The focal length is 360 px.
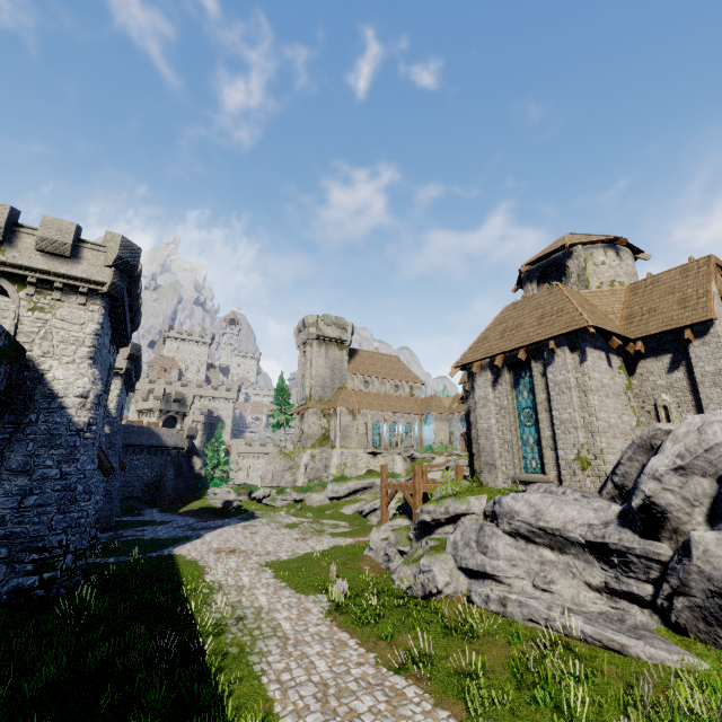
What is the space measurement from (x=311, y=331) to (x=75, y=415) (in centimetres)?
3956

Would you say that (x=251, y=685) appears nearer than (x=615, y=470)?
Yes

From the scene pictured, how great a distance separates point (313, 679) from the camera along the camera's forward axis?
28.8ft

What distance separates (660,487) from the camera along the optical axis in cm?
888

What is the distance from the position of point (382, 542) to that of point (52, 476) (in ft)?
50.6

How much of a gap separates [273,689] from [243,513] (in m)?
32.2

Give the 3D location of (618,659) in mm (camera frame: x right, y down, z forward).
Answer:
(6203, 7181, 8688)

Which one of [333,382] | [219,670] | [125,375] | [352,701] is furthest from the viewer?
[333,382]

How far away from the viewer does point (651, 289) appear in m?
15.5

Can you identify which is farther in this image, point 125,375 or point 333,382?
point 333,382

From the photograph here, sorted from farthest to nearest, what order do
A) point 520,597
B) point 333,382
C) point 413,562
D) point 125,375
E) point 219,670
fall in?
1. point 333,382
2. point 125,375
3. point 413,562
4. point 520,597
5. point 219,670

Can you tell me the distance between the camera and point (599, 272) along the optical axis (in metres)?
17.8

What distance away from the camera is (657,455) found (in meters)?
9.30

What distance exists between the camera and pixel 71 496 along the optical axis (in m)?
15.9

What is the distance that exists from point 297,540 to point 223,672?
1600 cm

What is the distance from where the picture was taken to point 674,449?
896 cm

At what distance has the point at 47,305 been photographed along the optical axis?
17.6 meters

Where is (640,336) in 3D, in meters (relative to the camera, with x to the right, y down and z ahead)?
(11.00, -0.96, 14.22)

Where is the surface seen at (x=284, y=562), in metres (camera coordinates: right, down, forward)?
(-4.02, 10.62, 19.05)

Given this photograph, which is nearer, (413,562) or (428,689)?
(428,689)

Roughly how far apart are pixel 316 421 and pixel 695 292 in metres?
44.7

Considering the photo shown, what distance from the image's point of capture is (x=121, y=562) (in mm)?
20219

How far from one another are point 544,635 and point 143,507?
51.0 metres
